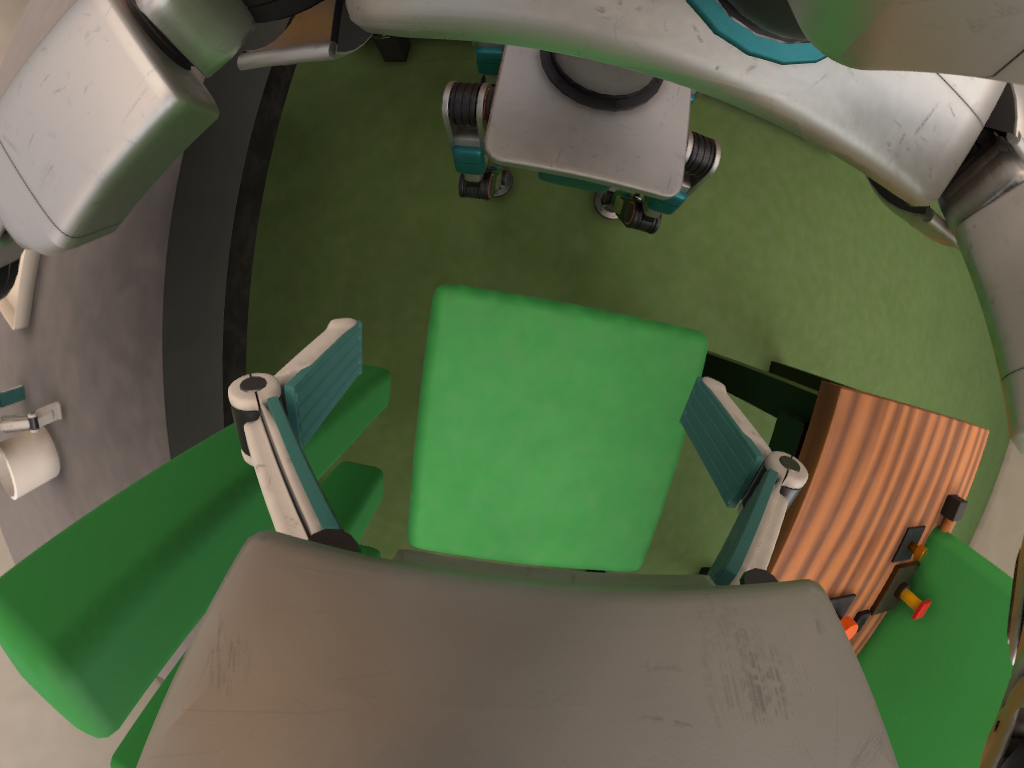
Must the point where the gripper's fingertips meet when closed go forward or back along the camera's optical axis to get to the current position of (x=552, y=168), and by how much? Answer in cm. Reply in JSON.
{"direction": "forward", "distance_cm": 36.3}

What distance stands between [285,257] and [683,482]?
1443 mm

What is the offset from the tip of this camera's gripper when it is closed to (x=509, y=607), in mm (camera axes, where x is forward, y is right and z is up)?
(-126, -8, -33)

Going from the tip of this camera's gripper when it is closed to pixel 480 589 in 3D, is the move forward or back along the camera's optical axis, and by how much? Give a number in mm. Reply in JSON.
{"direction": "back", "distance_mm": 124}

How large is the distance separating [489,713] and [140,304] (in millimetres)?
521

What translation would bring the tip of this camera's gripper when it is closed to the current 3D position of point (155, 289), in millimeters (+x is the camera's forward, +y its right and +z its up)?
(151, -394, 98)

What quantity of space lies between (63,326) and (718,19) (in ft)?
2.436

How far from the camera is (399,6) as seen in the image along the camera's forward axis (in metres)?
0.124

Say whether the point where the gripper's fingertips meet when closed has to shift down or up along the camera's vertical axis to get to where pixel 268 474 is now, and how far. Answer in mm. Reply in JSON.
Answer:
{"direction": "down", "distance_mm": 27}

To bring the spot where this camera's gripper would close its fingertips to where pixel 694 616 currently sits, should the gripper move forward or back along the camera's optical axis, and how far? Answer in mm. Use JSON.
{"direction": "back", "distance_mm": 125}

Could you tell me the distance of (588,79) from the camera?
457 millimetres

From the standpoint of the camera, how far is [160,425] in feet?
1.175

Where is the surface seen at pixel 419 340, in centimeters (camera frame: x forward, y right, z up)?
(114.3, -26.0, 12.3)

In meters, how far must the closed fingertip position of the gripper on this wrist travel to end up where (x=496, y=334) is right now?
0.478

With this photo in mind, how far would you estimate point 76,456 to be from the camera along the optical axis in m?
0.368

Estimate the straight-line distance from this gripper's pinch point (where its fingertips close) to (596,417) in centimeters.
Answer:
52.6

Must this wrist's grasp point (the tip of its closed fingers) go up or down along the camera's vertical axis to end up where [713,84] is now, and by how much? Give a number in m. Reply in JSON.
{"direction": "up", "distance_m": 0.135}

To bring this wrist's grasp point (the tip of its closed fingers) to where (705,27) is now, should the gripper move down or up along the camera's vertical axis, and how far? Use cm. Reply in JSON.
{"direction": "up", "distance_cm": 14.9}

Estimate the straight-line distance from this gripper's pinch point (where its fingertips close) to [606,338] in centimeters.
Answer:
50.2

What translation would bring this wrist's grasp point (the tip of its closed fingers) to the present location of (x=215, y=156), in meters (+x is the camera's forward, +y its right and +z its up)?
(0.172, -0.353, 0.260)
